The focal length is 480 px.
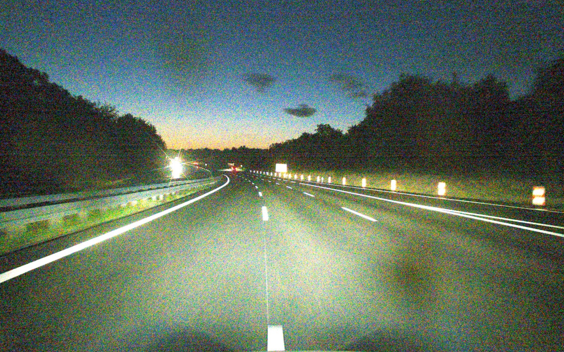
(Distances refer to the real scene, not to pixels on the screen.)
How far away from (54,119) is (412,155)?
50.5 meters

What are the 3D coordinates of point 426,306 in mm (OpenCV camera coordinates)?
(1728, 1485, 5745)

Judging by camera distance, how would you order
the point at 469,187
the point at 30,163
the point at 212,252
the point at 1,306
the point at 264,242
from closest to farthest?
the point at 1,306, the point at 212,252, the point at 264,242, the point at 469,187, the point at 30,163

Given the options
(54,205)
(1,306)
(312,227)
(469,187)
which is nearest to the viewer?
(1,306)

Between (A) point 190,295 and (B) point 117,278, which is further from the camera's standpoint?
(B) point 117,278

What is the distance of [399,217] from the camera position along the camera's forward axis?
17.3m

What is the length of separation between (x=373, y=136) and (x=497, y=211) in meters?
44.5

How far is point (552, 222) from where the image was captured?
15595 millimetres

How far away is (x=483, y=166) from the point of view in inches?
1495

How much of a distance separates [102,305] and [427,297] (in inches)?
156

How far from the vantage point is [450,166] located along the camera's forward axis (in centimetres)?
4153

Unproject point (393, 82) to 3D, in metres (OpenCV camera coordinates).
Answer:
(14.40, -11.49, 61.90)

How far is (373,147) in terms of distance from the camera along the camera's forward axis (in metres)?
62.0

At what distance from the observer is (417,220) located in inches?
649

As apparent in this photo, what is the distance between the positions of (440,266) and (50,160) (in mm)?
71525

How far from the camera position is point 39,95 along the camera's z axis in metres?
66.9

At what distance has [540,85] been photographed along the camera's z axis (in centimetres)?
2750

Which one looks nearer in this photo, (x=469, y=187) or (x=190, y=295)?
(x=190, y=295)

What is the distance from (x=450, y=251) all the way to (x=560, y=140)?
841 inches

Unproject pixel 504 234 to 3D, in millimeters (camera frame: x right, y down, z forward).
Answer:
(5885, 1467, 12709)

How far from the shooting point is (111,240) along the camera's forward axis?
1099cm

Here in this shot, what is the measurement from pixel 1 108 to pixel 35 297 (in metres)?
58.1

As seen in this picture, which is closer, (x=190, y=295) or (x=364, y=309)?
(x=364, y=309)
